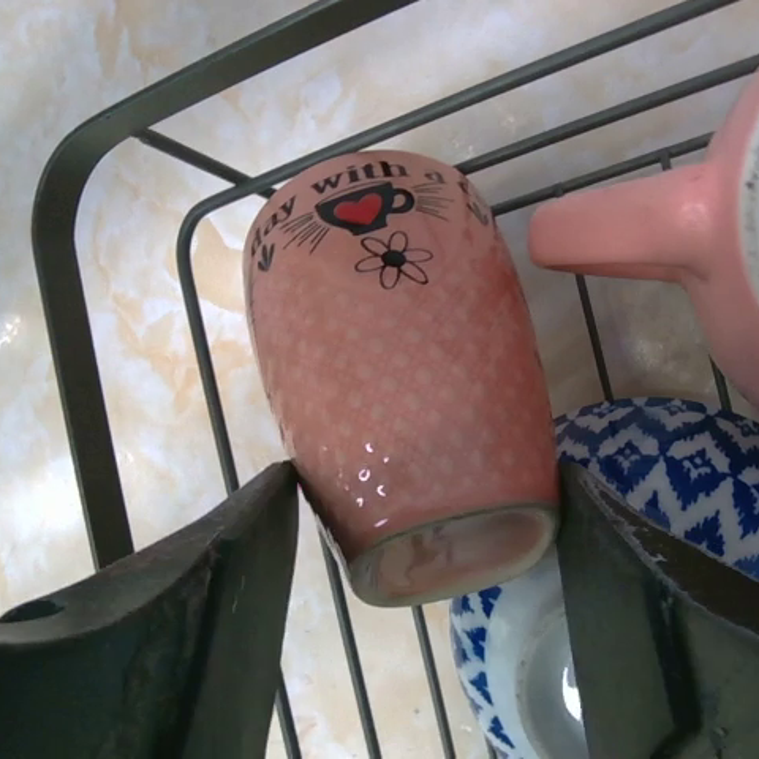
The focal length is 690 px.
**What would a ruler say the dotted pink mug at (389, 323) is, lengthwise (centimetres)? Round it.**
It comes to about 10 centimetres.

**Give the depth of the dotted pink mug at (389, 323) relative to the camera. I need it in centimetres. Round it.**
13 centimetres or so.

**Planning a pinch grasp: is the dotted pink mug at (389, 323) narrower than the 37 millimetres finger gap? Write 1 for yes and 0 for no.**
0

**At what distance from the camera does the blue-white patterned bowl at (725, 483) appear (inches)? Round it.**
Roughly 6 inches from the viewpoint.

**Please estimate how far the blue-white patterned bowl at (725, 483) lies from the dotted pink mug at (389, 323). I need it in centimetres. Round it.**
8 centimetres or so.

